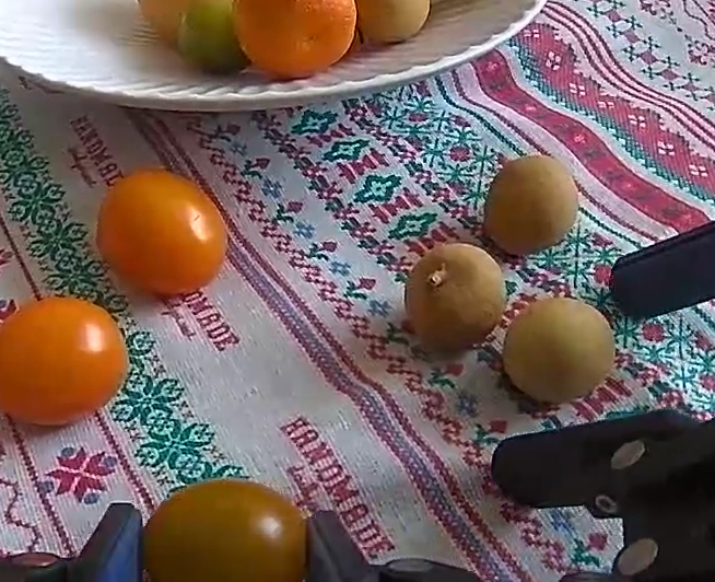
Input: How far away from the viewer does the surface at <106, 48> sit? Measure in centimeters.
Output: The camera is 27.0cm from the surface at <106, 48>.
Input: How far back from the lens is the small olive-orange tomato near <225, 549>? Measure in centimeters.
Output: Close to 13.5cm.
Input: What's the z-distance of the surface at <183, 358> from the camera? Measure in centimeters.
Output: Depth: 20.7cm.
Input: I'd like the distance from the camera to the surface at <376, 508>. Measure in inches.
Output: It's about 7.0in away.
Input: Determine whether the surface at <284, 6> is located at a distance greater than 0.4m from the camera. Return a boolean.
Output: false
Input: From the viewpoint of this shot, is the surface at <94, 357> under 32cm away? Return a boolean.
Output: true
